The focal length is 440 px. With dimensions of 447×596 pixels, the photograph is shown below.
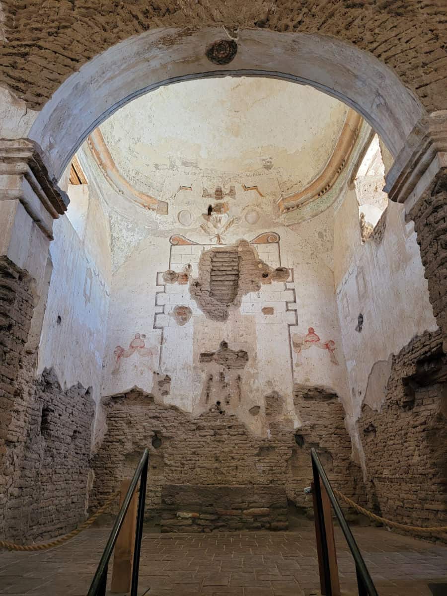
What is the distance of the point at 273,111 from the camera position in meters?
9.87

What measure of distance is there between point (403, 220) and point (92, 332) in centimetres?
575

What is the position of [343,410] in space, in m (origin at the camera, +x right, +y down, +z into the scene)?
(2.29, 2.14, 8.33)

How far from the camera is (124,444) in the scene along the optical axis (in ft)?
26.8

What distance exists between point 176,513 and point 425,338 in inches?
192

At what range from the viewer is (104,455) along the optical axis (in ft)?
26.6

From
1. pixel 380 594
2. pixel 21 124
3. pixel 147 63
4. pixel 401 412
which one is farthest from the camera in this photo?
pixel 401 412

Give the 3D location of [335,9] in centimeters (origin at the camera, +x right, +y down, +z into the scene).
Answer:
(102, -263, 399)

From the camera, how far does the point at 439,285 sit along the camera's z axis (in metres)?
3.20

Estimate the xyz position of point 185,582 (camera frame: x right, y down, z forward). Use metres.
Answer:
(-0.31, 2.31, 3.55)

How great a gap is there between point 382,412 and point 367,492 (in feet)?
5.55

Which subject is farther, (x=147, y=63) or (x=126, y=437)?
(x=126, y=437)

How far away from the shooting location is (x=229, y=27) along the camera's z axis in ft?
13.7

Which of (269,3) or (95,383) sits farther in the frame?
(95,383)

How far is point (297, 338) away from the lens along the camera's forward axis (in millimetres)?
8867

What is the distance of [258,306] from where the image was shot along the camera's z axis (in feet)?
30.2

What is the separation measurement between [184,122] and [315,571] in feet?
29.6

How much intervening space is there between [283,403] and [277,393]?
21 cm

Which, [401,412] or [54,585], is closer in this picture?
[54,585]

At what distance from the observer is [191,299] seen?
9305 mm

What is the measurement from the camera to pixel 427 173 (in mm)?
3521

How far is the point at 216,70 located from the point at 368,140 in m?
3.91

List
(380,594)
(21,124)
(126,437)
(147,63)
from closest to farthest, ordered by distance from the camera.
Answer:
(380,594)
(21,124)
(147,63)
(126,437)
